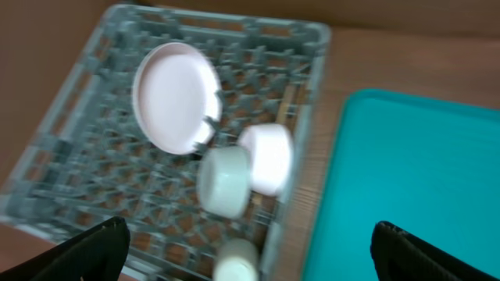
How long is a straight line from the fingertips to the round white plate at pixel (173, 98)?
Approx. 0.382 metres.
Work out how far left or right the tiny white cup is from the claw.
0.018 metres to the left.
End effector frame, image vertical: up or down toward the tiny white cup?
Down.
What's the approach-axis offset to the tiny white cup from the fingertips?
Approx. 0.162 metres.
